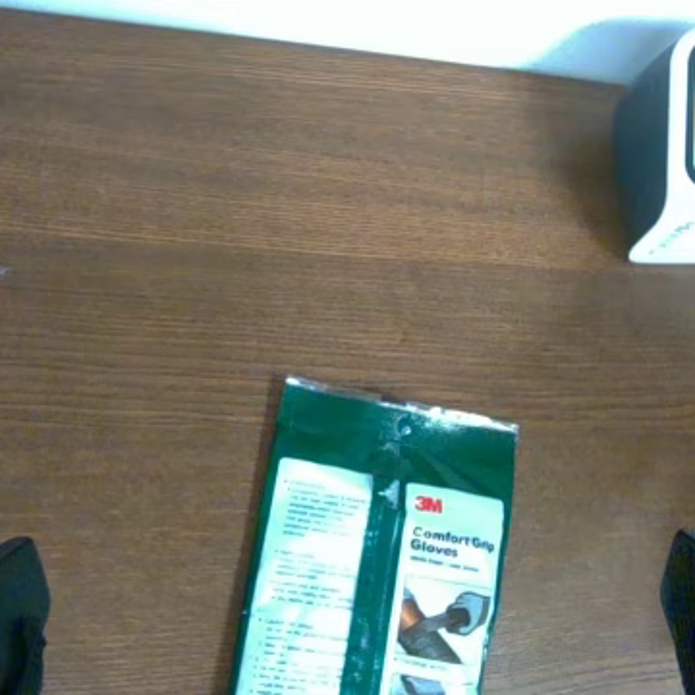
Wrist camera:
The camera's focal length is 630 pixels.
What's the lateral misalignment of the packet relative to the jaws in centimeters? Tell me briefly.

It's 1.4 cm right.

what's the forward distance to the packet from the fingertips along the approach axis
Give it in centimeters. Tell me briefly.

About 19.7 cm, forward only.

